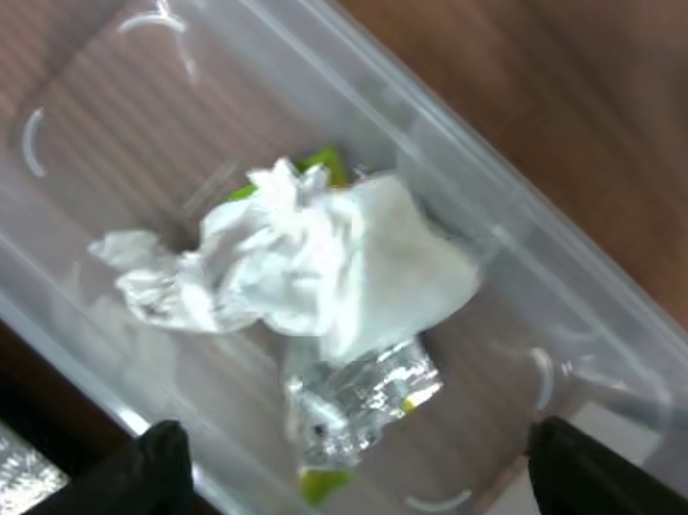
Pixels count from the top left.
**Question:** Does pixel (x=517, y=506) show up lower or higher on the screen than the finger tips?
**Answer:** lower

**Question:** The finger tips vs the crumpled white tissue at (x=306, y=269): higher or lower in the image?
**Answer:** lower

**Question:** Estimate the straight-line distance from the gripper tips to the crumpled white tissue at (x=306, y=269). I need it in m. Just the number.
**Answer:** 0.120

